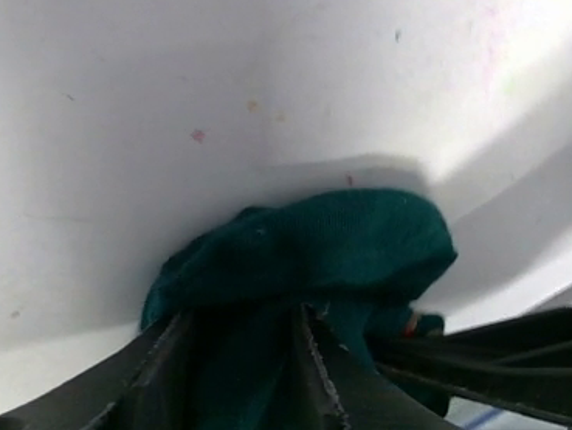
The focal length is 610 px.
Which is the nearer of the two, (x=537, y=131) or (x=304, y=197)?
(x=304, y=197)

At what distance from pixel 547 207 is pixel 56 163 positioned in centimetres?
15.4

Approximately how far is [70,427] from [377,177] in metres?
0.098

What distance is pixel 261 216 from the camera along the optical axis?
0.132 meters

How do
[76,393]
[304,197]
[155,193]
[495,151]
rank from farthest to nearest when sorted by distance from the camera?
1. [495,151]
2. [304,197]
3. [155,193]
4. [76,393]

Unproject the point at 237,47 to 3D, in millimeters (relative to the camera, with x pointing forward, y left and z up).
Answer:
(110, 9, 30)

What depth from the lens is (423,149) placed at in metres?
0.151

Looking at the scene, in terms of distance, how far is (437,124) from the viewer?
0.147m

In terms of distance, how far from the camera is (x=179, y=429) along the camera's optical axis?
0.116 m

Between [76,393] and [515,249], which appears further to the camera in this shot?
[515,249]

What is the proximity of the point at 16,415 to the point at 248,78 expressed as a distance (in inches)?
2.77

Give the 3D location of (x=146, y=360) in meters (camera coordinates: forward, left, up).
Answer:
(0.101, 0.024, -0.025)

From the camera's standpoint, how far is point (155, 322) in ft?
0.414

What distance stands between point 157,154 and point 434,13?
0.204 feet

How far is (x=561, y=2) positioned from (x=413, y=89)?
0.039 metres

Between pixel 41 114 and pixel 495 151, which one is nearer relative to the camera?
pixel 41 114

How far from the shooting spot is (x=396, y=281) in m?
0.159

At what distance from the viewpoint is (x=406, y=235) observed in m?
0.152

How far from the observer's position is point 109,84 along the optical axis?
0.103 metres

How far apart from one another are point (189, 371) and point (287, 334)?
2.7 cm

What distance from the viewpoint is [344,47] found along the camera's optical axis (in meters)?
0.120

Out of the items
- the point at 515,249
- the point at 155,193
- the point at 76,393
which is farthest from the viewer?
the point at 515,249

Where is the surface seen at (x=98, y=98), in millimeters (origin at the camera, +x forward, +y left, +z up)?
(104, 32, 20)
